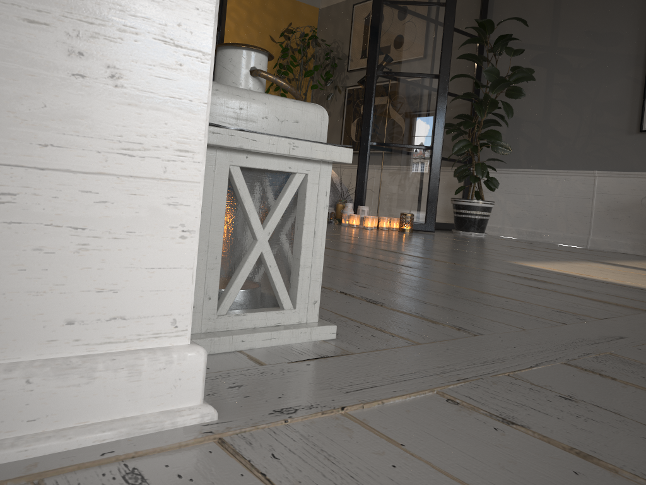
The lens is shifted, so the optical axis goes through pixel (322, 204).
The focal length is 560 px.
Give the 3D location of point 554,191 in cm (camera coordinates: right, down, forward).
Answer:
(190, -10, 457)

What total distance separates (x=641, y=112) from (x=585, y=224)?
92cm

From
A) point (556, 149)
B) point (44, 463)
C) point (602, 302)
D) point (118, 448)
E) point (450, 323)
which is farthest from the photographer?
point (556, 149)

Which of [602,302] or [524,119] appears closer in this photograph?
[602,302]

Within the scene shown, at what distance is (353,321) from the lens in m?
1.09

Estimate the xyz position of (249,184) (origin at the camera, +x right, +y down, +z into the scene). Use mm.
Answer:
(-114, -31, 868)

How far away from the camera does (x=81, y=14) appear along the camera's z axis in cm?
49

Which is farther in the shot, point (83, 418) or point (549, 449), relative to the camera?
point (549, 449)

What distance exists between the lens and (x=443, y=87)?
4295 mm

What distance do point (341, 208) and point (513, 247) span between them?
145cm

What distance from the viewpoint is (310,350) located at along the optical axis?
849 millimetres

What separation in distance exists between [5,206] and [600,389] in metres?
0.79

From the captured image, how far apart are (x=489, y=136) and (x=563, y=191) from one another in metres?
0.85

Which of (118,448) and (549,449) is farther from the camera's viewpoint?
(549,449)

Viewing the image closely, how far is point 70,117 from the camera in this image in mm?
490

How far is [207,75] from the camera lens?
57 cm

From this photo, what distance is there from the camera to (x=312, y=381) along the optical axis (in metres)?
0.72

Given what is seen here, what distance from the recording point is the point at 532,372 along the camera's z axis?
85 centimetres

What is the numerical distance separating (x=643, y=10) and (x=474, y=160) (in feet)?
5.33

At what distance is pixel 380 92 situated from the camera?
4374mm

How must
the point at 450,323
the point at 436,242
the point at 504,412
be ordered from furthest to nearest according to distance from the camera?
1. the point at 436,242
2. the point at 450,323
3. the point at 504,412

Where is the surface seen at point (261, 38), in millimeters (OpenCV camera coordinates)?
(-749, -2013, 6798)

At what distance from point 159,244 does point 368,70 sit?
401 centimetres
